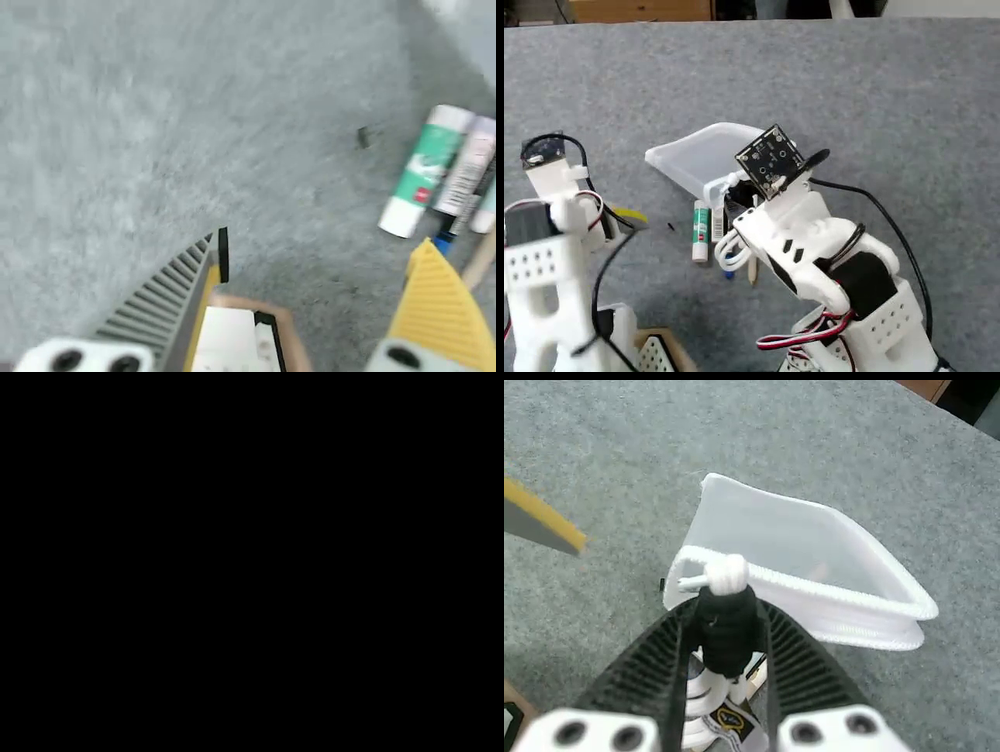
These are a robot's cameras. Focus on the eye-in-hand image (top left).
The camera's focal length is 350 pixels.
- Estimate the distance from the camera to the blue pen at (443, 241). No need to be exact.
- 228mm
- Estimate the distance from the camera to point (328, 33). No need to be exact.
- 199mm
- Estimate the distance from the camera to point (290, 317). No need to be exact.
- 246mm
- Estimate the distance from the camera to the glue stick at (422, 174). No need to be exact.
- 206mm
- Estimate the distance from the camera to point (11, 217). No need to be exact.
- 226mm
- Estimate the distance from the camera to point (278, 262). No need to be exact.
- 236mm
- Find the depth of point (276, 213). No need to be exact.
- 228mm
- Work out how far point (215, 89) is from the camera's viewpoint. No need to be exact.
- 206mm
